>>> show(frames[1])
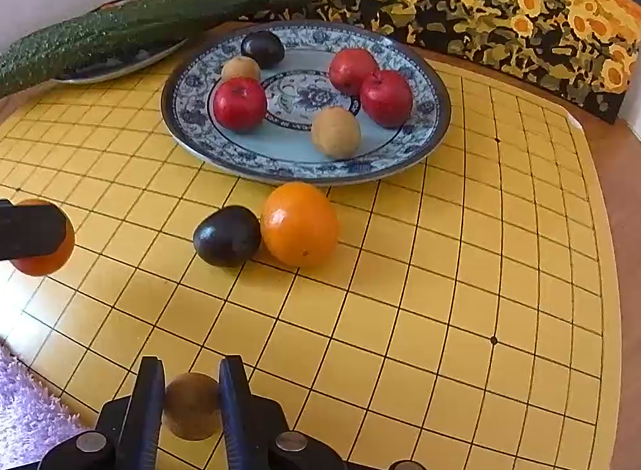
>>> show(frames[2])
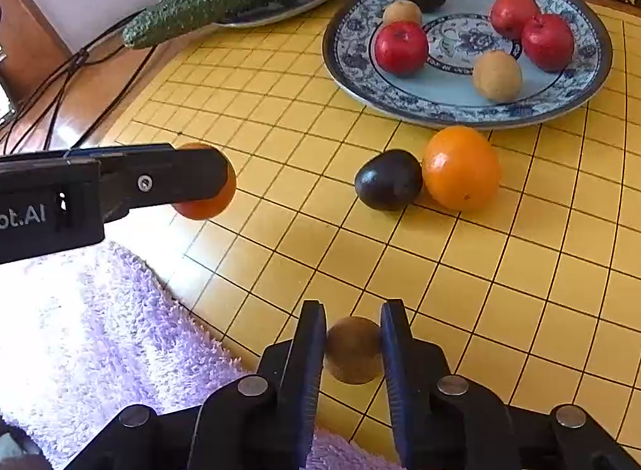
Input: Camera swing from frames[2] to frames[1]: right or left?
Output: right
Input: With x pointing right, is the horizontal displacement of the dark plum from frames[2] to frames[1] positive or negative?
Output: negative
